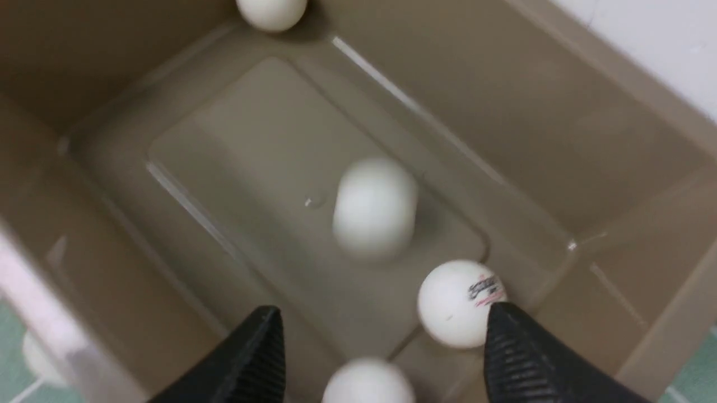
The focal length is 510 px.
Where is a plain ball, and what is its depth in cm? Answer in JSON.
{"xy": [377, 195], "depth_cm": 23.5}
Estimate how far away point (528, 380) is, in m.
0.09
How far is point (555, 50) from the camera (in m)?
0.21
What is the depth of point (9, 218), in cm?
17.6
